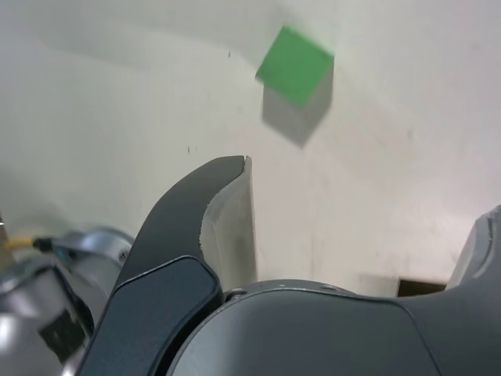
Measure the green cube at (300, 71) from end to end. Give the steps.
Actual size ≈ 4.0 cm
Edges: (269, 50), (318, 83)
Size in the image = √((318 - 269)² + (83 - 50)²) = 59 px
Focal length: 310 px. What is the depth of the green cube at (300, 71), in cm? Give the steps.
Depth = focal length × actual size / size in the image = 310 × 4.0 / 59 = 21.0 cm
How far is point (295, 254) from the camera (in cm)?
29.8
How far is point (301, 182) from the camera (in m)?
0.273
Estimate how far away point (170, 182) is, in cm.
30.6
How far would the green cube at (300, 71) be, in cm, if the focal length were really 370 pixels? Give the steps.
Depth = focal length × actual size / size in the image = 370 × 4.0 / 59 = 25.1 cm
